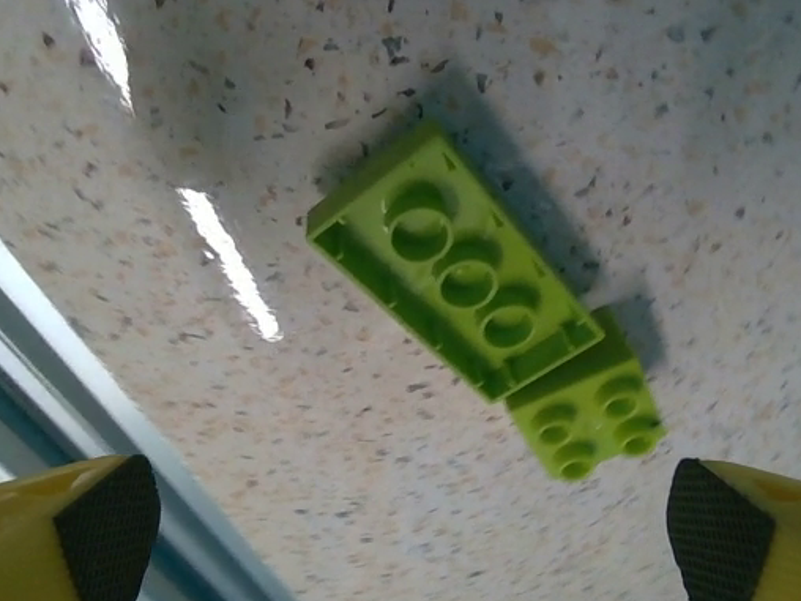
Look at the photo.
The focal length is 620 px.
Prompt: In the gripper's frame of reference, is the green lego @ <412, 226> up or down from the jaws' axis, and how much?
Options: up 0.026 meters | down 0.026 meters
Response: up 0.026 meters

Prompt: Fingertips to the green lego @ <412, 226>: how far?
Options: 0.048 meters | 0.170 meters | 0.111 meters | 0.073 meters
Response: 0.048 meters

